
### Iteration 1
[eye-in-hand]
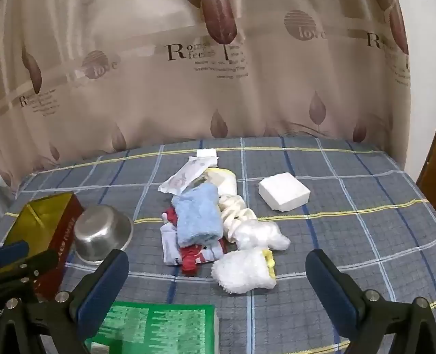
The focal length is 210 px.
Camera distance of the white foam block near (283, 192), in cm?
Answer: 35.0 cm
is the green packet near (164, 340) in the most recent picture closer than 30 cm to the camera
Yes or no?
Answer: Yes

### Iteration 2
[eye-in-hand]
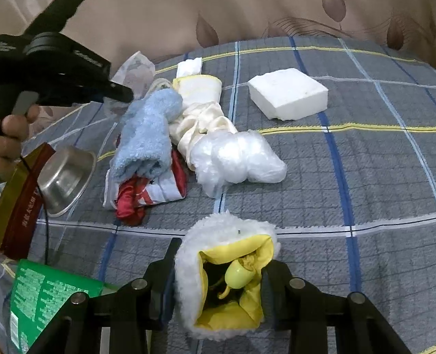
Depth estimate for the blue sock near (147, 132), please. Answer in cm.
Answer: 16.7 cm
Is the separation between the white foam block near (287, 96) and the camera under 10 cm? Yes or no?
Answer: No
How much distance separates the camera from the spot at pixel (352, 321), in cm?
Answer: 4.8 cm

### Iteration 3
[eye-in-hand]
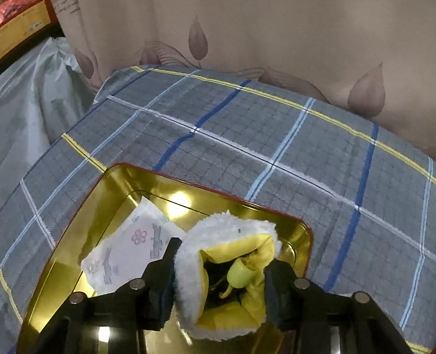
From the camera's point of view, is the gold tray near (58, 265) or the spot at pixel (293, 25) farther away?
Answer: The spot at pixel (293, 25)

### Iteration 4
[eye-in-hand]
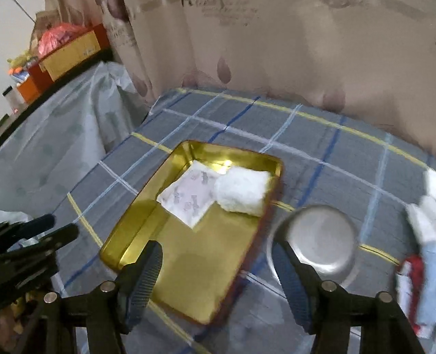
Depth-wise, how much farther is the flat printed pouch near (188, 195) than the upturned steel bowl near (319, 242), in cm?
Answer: 11.0 cm
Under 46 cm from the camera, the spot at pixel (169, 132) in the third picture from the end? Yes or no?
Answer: Yes
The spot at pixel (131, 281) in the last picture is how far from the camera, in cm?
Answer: 7.6 cm
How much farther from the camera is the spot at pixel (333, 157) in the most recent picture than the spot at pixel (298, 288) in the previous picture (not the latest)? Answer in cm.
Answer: 25.5 cm
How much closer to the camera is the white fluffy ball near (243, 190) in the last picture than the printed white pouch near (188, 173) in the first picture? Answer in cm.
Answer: 8.1 cm
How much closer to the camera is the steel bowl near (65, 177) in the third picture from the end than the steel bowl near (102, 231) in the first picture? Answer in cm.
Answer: 5.9 cm
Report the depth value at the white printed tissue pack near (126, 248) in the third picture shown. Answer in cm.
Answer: 15.8 cm
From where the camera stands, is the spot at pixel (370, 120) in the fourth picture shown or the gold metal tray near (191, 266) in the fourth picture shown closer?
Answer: The gold metal tray near (191, 266) in the fourth picture shown
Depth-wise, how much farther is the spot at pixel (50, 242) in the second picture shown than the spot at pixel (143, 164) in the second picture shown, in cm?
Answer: 3.2 cm
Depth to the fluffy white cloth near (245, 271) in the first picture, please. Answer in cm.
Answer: 22.4 cm
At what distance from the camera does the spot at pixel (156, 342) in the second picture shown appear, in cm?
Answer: 11.6 cm
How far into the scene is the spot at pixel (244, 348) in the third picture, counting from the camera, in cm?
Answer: 11.8 cm
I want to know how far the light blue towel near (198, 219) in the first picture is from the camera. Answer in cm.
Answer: 27.3 cm
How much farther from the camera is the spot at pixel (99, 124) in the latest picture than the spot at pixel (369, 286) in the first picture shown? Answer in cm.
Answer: 54.5 cm
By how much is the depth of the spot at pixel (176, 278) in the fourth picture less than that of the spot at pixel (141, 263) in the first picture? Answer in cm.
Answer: 3.8 cm
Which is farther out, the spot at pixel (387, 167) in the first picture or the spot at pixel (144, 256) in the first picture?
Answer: The spot at pixel (387, 167) in the first picture
